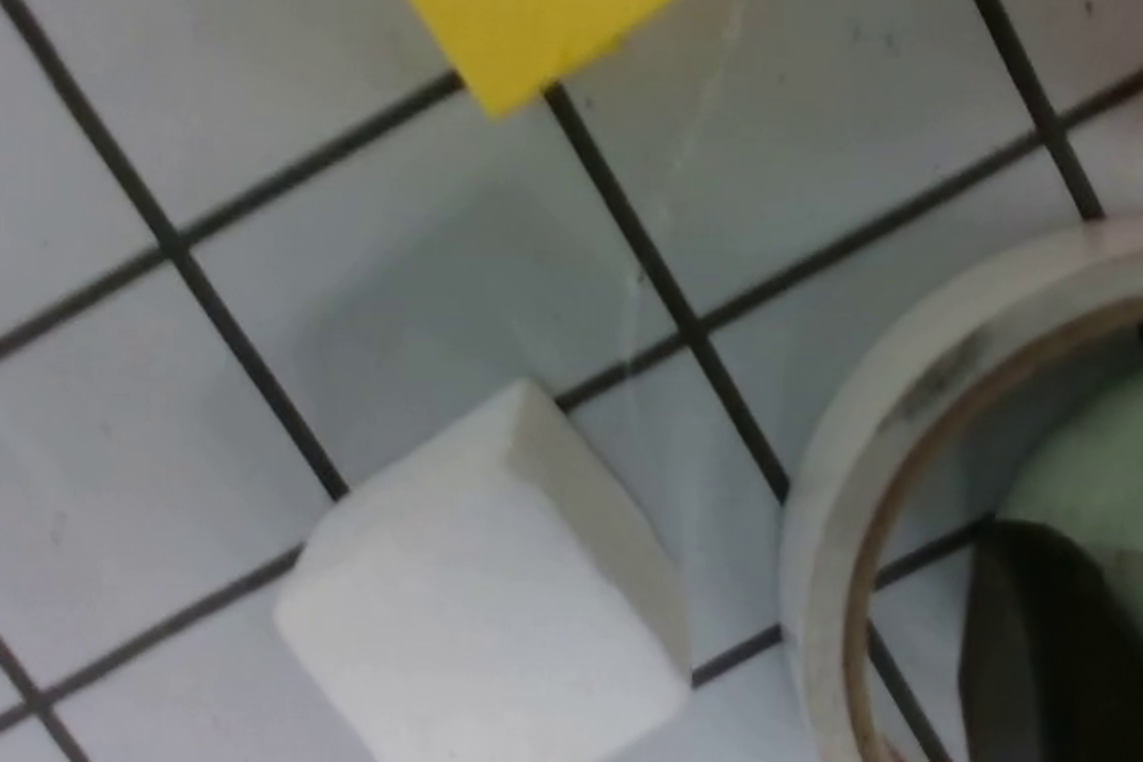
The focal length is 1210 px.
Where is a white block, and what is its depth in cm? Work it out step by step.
Location: (483, 607)
Edge pixels: (346, 715), (643, 517)
Size in pixels = sqrt((643 - 346)^2 + (715 - 517)^2) = 357 px
Actual size: about 4.4 cm
Depth = focal length * actual size / size in pixels = 1210 * 4.4 / 357 = 14.9 cm
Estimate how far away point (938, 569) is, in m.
0.164
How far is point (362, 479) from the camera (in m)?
0.161
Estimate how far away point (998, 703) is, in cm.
10.2
